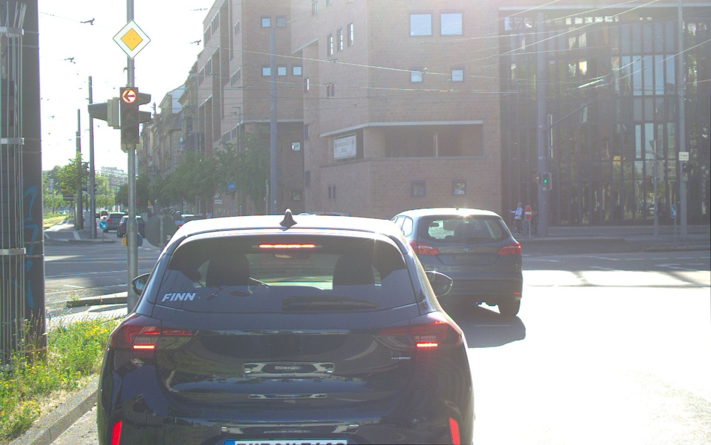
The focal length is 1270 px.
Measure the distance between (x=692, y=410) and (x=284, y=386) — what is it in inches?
209

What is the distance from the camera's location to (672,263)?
32.1 m

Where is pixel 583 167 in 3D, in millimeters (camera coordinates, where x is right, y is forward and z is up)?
(13273, 72959, 2854)

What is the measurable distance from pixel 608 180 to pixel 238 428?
68780 millimetres

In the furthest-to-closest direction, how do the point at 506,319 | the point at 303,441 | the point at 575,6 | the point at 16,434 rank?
the point at 575,6, the point at 506,319, the point at 16,434, the point at 303,441

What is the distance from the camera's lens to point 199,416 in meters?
5.30

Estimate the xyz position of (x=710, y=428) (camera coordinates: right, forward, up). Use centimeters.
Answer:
(247, 875, -144)

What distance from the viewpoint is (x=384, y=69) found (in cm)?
7464

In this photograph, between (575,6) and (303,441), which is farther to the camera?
(575,6)

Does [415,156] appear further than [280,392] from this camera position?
Yes

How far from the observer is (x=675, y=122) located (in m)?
71.2

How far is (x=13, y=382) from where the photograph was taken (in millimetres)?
9796

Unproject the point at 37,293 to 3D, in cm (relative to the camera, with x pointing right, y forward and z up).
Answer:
(-271, 1089, -64)

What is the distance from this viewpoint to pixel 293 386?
528 cm

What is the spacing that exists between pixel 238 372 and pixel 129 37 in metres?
13.5

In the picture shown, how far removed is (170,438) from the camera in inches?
211

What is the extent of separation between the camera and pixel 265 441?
525 centimetres

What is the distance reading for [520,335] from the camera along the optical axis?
14.9 metres

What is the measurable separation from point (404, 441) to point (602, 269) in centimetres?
2484

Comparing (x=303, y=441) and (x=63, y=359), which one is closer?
(x=303, y=441)

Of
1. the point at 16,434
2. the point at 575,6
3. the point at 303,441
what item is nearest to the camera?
the point at 303,441

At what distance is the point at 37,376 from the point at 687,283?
17906mm

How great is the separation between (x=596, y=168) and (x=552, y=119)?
10.2 metres
